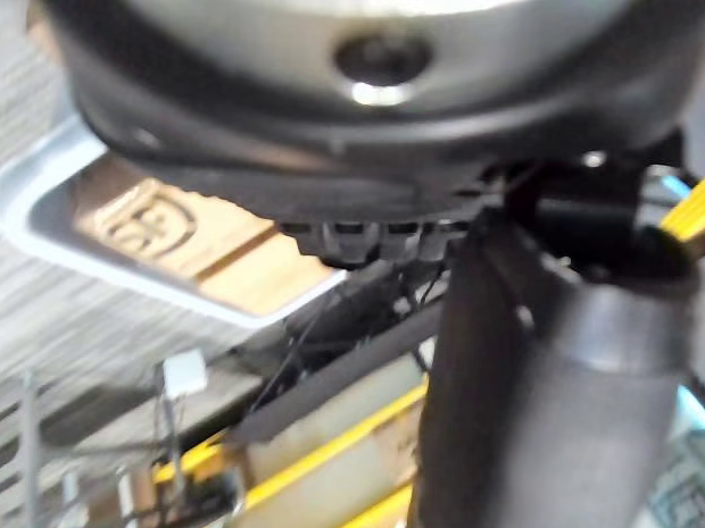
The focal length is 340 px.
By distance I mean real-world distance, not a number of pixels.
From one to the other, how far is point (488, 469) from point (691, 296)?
0.04 m

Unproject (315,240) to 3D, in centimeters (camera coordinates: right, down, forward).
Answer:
(-1.0, -0.6, 9.5)

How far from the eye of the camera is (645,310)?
0.125 feet

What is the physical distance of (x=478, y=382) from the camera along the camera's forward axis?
51mm

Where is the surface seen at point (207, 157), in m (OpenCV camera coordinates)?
(-0.022, -0.016, 0.054)

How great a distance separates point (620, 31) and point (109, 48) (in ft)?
0.20

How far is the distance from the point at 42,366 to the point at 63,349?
0.11 m

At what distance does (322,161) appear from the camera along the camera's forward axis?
2.02 inches

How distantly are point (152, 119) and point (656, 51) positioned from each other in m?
0.06

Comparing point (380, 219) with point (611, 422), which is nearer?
point (611, 422)

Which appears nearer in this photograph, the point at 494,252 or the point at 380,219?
the point at 494,252

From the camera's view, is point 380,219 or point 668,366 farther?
point 380,219

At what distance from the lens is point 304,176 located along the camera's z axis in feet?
0.18

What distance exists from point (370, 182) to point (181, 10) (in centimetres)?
3.1

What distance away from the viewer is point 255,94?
46mm

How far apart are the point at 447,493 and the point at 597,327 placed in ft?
0.13

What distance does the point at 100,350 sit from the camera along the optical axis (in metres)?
1.26

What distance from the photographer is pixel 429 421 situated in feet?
0.21

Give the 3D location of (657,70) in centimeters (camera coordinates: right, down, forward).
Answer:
(3.6, -2.3, 3.9)

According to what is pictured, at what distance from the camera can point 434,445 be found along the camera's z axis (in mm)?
61

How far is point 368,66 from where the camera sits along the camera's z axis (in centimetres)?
4.3
